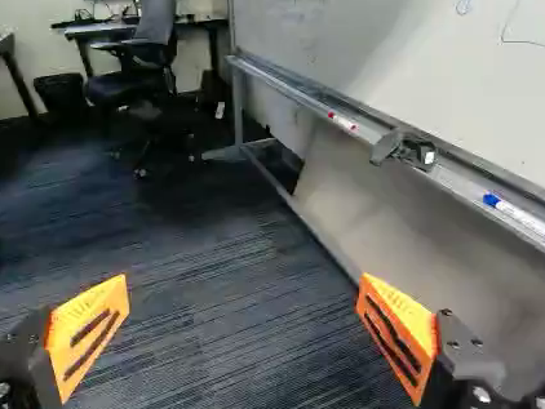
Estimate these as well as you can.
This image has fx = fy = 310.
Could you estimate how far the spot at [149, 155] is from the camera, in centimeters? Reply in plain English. Estimated at 212.2 cm.
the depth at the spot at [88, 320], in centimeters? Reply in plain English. Its depth is about 13.4 cm.
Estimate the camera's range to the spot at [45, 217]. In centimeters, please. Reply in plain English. 153.7 cm, roughly.
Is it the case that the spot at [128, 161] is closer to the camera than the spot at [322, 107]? no
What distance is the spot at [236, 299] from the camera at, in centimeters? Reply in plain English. Approximately 119.4 cm.
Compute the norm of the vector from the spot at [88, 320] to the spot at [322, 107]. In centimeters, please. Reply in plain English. Roughly 102.1 cm in a straight line.
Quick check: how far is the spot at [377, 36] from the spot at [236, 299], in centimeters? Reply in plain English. Roughly 97.8 cm.
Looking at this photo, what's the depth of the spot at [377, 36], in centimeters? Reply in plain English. Approximately 84.7 cm.
